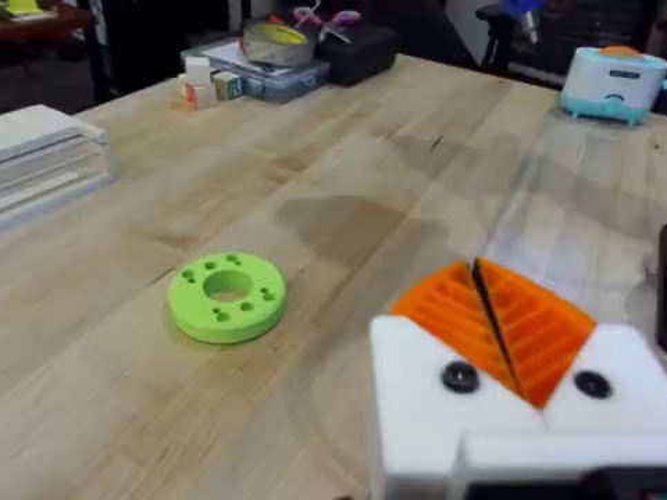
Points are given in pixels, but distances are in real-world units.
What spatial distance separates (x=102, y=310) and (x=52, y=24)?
4.116ft

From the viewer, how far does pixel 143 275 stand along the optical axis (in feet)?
1.391

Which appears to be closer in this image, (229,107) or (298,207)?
(298,207)

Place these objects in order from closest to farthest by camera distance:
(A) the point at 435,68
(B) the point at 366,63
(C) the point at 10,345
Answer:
1. (C) the point at 10,345
2. (B) the point at 366,63
3. (A) the point at 435,68

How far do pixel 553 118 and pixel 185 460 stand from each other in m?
0.717

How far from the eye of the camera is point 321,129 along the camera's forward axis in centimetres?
67.8

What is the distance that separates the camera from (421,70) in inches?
36.05

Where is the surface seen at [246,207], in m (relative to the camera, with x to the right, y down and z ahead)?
(-0.087, -0.043, 0.515)

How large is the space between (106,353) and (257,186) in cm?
24.9

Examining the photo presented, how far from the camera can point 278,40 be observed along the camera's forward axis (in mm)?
738

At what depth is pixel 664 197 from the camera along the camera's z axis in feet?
1.941

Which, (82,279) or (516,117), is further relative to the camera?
(516,117)

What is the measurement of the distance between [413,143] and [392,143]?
0.028m

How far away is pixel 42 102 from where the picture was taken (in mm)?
2785

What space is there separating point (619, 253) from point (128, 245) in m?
0.467

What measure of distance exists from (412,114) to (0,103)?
2.786 metres

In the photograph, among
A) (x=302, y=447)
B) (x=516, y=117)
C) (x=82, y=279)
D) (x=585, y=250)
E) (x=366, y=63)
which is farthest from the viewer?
(x=366, y=63)

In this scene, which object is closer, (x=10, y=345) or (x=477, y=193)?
(x=10, y=345)

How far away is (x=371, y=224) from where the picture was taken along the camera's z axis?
50.7 cm

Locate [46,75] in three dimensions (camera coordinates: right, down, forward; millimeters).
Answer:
(-1711, -1041, 3091)

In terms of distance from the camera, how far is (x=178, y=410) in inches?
12.72

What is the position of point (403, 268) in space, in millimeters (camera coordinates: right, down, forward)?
(63, 17, 453)

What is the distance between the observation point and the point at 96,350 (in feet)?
1.176
